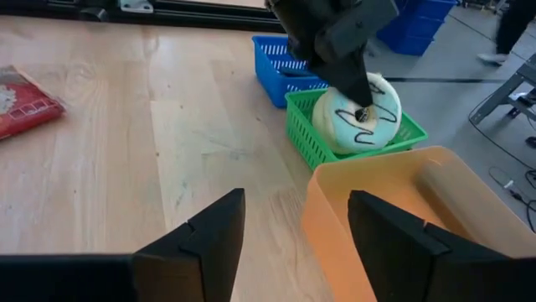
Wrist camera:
Prompt: Would the donut have to move leftward in the picture to reach its centre?
Response: Yes.

Prompt: To touch the donut and then the red popcorn packet at pixel x=28, y=108, should the gripper travel to the right or left?
Response: Left.

